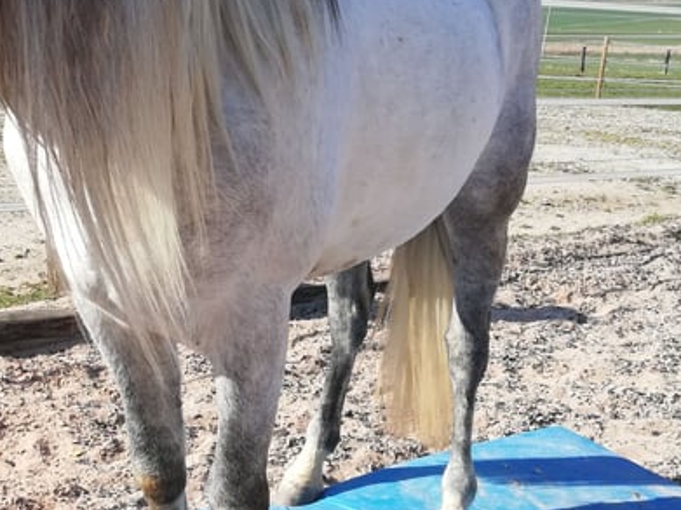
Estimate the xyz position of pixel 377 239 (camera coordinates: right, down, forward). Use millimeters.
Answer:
(83, -35, 2217)

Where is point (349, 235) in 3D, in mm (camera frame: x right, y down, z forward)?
(16, -41, 2069)

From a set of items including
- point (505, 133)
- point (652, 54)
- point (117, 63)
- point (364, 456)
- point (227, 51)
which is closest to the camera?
point (117, 63)

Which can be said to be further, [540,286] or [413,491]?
[540,286]

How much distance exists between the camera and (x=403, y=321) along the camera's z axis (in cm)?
304

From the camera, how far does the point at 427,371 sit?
3.06m

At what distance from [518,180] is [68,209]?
165 centimetres

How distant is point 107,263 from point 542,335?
360cm

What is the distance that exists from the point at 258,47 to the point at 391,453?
229cm

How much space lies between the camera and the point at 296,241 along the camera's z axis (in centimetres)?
168

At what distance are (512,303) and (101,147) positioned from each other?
4.07 metres

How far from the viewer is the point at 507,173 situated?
2.78 m

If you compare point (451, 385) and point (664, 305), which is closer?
point (451, 385)

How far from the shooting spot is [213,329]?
1.68 m

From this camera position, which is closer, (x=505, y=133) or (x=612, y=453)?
(x=505, y=133)

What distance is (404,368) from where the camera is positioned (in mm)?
3066

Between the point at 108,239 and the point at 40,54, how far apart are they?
0.31 meters

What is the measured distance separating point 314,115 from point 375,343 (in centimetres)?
298

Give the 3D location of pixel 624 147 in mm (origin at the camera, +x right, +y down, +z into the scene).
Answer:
(3437, -1301, 11982)

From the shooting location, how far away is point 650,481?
3.25 metres

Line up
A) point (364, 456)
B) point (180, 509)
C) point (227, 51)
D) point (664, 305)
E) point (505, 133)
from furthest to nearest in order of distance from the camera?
point (664, 305), point (364, 456), point (505, 133), point (180, 509), point (227, 51)

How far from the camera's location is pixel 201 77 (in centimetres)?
137

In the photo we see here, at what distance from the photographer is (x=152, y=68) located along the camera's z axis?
1.25 m
